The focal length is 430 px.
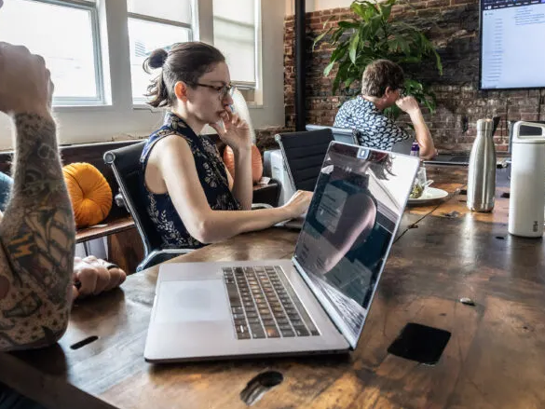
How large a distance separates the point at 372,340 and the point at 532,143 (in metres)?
0.74

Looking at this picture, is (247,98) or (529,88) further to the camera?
(247,98)

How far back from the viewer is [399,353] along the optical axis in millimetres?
654

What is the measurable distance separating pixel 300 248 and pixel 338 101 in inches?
178

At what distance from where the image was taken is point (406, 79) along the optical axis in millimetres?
4455

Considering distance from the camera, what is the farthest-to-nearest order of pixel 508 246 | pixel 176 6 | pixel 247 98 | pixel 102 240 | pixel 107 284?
pixel 247 98 → pixel 176 6 → pixel 102 240 → pixel 508 246 → pixel 107 284

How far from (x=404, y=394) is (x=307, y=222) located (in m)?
0.48

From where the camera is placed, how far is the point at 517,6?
3.99 meters

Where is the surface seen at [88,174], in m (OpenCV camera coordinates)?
(-1.22, -0.20, 2.76)

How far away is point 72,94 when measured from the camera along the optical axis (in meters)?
3.32

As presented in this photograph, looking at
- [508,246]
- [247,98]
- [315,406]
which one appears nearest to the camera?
[315,406]

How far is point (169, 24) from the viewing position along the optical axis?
3958mm

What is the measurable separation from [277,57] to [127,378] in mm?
5179

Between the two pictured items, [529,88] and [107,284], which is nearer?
[107,284]

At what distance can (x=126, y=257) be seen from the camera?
2840 mm

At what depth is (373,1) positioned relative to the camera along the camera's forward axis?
474 centimetres

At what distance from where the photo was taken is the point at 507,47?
4.12 metres

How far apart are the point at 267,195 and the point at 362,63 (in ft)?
6.70

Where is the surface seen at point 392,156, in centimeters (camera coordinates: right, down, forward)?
(20, -8, 74)

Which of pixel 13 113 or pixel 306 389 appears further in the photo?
pixel 13 113

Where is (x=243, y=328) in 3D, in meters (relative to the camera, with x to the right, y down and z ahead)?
(-0.05, 0.19, 0.68)

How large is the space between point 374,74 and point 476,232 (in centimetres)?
207

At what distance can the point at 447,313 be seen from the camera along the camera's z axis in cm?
78
